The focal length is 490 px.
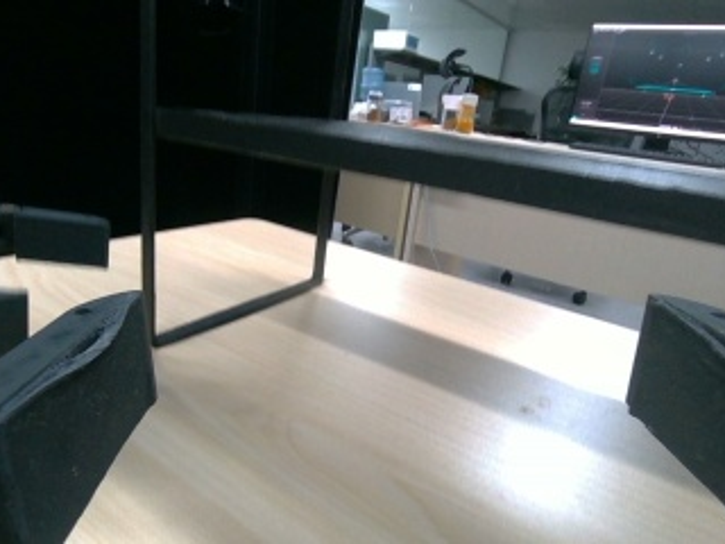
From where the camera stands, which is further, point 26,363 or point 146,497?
point 146,497

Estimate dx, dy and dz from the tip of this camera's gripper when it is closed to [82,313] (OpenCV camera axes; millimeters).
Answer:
(-52, 1, -32)

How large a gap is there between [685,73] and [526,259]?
0.802 meters

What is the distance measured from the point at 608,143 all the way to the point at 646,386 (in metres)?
2.064

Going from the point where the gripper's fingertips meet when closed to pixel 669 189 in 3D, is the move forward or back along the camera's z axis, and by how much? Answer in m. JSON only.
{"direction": "forward", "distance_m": 0.060}

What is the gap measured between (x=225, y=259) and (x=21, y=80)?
923 mm

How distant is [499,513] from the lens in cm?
23.9

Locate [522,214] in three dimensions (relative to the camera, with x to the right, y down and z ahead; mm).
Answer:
(545, -198, 1709)

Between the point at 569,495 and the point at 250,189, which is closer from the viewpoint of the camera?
the point at 569,495

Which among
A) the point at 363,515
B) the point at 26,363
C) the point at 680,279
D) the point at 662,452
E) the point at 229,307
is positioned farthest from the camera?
the point at 680,279

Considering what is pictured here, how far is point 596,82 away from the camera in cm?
183.9

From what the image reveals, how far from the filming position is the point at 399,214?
1881 millimetres

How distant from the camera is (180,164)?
150.3 centimetres

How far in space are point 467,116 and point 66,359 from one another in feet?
6.359

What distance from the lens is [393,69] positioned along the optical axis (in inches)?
214.50

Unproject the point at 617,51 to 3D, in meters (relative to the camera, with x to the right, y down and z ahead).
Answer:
(0.898, -0.781, 1.764)

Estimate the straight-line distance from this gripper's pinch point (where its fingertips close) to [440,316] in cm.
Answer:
36.1

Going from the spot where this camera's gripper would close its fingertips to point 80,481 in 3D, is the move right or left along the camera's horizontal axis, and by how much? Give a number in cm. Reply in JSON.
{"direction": "left", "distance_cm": 4.5}

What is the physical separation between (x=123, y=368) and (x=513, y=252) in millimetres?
1769

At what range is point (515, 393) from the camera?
13.69 inches

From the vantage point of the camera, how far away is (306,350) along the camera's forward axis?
0.368 metres

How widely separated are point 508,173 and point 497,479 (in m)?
0.161

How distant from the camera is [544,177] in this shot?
193mm

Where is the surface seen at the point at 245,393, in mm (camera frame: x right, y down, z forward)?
(-73, 76, 305)

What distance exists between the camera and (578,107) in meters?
1.904

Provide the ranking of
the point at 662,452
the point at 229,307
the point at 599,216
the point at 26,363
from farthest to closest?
the point at 229,307
the point at 662,452
the point at 599,216
the point at 26,363

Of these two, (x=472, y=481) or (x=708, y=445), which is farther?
(x=472, y=481)
